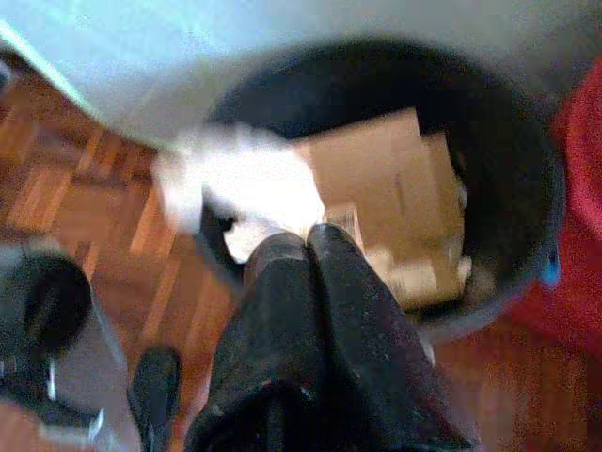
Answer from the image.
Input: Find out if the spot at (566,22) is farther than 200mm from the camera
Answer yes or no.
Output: Yes
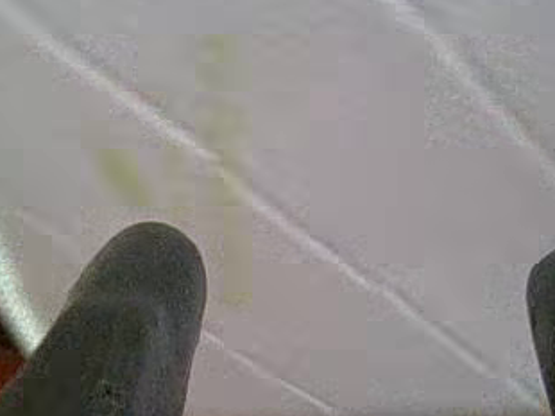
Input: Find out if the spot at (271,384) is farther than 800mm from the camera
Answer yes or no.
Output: No
